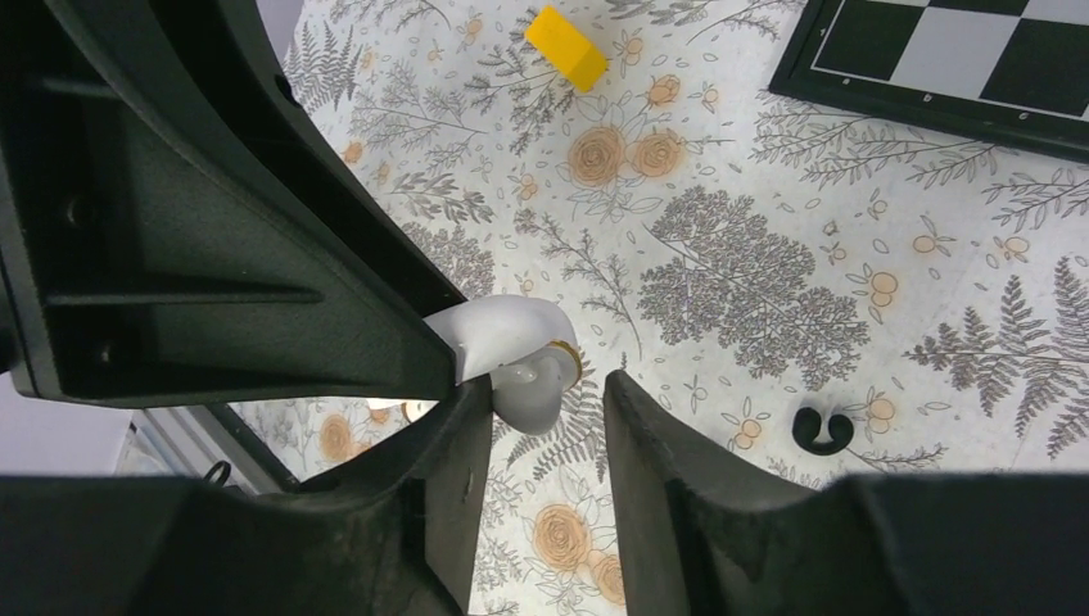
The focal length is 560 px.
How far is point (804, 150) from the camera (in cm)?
28.8
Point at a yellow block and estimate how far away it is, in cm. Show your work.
Pixel: (561, 44)
Edge pixels: (553, 63), (581, 33)
Size in the image = sqrt((581 - 553)^2 + (63 - 33)^2) = 41 px
Real size ≈ 2.4 cm
Distance = focal length * real size / size in the image = 560 * 2.4 / 41 = 32.8 cm
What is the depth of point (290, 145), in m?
0.133
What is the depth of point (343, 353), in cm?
12.5
